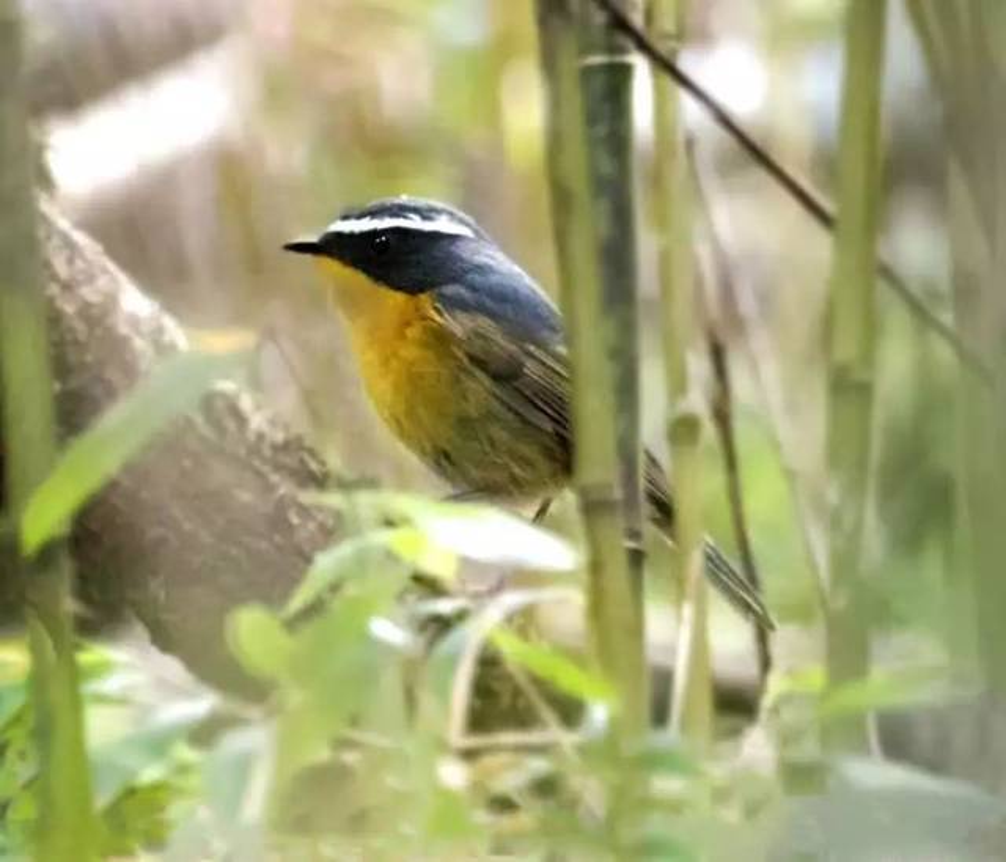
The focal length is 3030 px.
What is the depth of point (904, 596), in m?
0.511
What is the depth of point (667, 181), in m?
0.549
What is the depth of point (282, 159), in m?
0.942
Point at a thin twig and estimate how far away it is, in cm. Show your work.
Location: (725, 409)
Edge pixels: (692, 145), (763, 683)
Size in pixels = √((763 - 692)² + (683 - 145)²) = 543 px
True size ≈ 11.9 cm
Distance from the camera = focal length · true size / size in pixels = 3030 · 11.9 / 543 = 66.4 cm
